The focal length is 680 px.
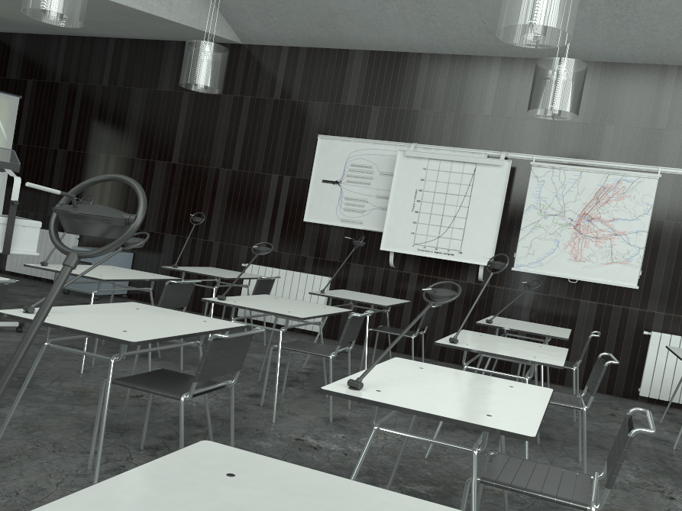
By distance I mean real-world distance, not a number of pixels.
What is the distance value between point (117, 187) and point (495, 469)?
23.8ft

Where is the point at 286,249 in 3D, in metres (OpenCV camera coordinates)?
(-0.62, -0.07, 7.80)

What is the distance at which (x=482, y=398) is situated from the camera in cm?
243

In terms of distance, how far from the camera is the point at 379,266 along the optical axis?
7.41 meters

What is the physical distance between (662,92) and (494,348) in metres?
4.08

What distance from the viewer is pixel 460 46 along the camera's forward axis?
23.3ft

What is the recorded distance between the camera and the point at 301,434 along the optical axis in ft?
12.8

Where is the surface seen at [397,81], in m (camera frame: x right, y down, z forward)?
(0.62, -1.92, 7.45)

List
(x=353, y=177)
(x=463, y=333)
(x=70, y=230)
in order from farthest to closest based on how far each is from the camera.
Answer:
1. (x=353, y=177)
2. (x=463, y=333)
3. (x=70, y=230)

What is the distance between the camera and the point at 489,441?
4304 millimetres

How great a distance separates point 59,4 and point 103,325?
238 cm

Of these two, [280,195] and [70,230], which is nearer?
[70,230]

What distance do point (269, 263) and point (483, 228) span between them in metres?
2.54

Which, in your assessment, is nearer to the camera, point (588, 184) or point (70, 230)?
point (70, 230)

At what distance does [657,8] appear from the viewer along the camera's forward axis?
5820 mm

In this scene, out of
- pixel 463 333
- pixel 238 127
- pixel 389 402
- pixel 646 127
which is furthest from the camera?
pixel 238 127

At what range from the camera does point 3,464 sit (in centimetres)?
290

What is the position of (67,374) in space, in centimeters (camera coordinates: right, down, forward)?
(-180, 78, 449)

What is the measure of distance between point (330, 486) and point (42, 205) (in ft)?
28.5

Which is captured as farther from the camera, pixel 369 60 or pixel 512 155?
pixel 369 60

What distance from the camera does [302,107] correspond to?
308 inches

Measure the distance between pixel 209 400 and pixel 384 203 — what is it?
362 cm

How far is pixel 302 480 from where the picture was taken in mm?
1385
